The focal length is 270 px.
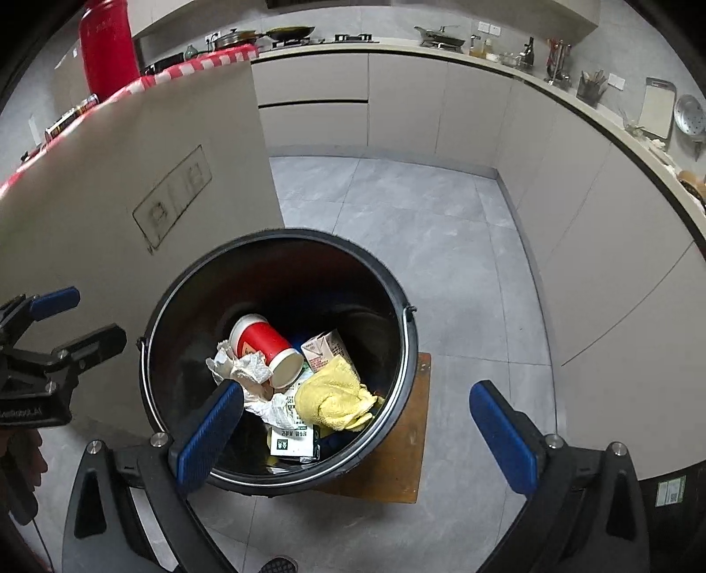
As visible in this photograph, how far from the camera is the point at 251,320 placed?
320 mm

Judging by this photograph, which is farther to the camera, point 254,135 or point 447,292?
point 447,292

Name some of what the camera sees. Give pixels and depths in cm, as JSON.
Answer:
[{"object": "crumpled white paper towel", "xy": [245, 368], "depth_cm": 28.4}, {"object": "black trash bin", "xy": [397, 291], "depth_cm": 22.1}, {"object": "yellow cloth", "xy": [336, 395], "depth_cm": 28.0}, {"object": "brown mat", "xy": [397, 463], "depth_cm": 34.6}, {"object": "red paper cup", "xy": [265, 344], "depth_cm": 30.3}]

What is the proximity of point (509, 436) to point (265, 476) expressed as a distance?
0.15 meters

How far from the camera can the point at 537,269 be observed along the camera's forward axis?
100.1cm

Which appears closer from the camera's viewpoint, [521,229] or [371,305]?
[371,305]

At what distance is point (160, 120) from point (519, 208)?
149.2cm

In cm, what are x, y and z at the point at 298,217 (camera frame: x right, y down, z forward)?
(-28.0, -42.7, 128.7)

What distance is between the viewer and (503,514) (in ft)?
1.85

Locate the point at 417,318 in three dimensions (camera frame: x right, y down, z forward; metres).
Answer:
(0.225, 0.052, 0.968)

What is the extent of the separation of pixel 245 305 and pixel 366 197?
1210 mm

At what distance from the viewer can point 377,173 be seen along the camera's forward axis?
59.25 inches

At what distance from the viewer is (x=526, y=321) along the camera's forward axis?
0.95 m

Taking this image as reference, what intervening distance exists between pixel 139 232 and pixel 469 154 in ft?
5.73

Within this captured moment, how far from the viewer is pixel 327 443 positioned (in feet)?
1.00

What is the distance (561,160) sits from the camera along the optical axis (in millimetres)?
722

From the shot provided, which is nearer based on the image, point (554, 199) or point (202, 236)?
point (202, 236)

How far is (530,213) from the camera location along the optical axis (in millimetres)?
1046
